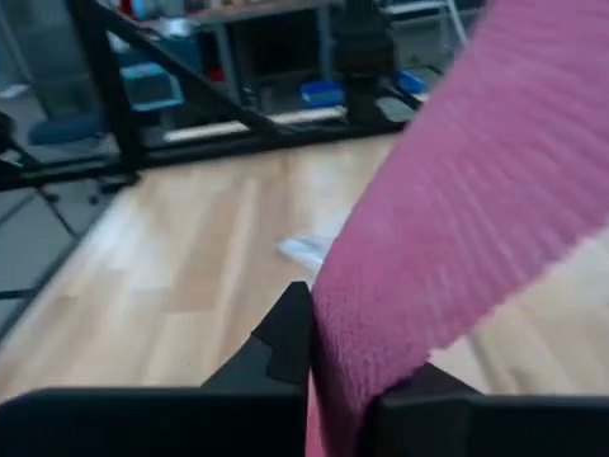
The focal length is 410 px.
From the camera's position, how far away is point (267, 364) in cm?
6.4

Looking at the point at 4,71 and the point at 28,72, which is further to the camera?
the point at 4,71

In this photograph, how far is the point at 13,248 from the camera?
219.0cm

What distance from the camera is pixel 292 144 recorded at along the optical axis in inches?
24.23

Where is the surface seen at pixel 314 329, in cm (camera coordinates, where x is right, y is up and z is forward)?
(0.2, -2.2, 9.0)

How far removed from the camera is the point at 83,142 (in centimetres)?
263.6

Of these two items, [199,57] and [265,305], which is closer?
[265,305]

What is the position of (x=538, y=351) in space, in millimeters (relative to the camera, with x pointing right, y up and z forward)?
(144, -76, 263)

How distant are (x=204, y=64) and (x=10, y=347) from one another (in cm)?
221.0

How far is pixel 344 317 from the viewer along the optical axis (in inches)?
3.23

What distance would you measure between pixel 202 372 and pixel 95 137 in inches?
108.88

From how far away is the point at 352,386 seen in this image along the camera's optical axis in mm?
72

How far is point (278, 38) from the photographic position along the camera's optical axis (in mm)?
3023

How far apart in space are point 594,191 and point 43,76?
3274 millimetres

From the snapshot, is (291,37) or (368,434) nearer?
(368,434)

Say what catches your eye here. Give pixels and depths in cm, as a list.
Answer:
- strip [487, 178]: 6.7 cm

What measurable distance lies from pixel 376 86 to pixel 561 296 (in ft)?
1.28

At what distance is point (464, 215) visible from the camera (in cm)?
7.0
